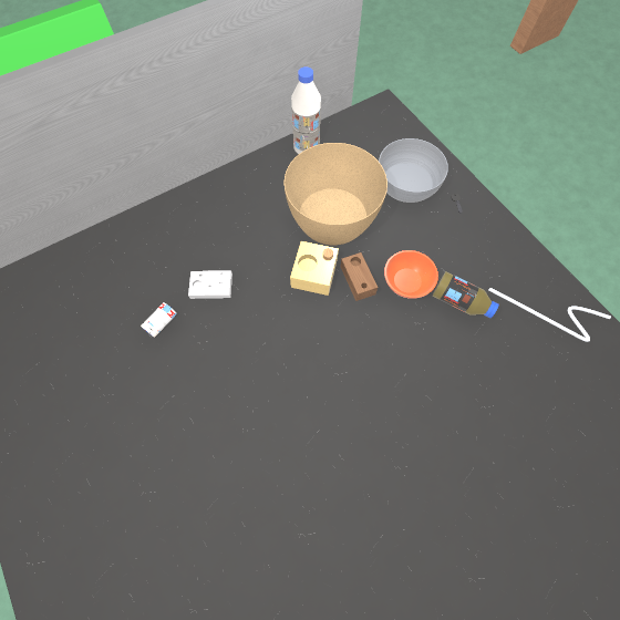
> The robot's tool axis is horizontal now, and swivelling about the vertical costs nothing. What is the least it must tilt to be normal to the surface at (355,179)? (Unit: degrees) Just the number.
18
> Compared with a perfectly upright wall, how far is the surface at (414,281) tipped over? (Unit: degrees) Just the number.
89
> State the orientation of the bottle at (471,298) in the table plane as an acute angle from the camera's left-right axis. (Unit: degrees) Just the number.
31
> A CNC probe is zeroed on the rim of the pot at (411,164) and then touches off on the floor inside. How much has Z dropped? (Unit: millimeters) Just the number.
55
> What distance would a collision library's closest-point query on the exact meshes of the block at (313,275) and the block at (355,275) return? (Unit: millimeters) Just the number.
10
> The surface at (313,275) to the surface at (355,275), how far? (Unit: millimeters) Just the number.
83
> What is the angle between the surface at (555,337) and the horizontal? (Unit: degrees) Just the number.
0
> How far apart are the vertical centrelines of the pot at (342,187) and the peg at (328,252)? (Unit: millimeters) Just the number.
127
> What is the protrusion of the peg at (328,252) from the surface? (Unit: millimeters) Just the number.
13
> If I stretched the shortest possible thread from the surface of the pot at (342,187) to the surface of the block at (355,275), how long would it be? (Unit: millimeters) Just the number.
34
